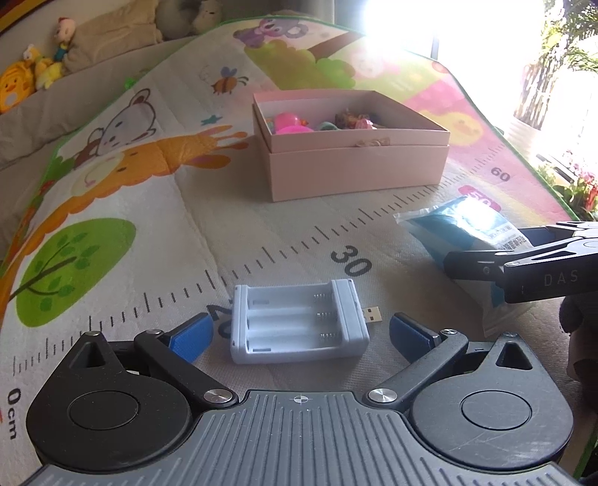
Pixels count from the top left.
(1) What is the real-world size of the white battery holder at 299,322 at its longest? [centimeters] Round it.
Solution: Around 7 centimeters, longest side.
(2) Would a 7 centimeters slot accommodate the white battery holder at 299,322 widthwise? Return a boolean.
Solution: true
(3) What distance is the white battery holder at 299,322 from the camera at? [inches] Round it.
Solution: Around 6 inches.
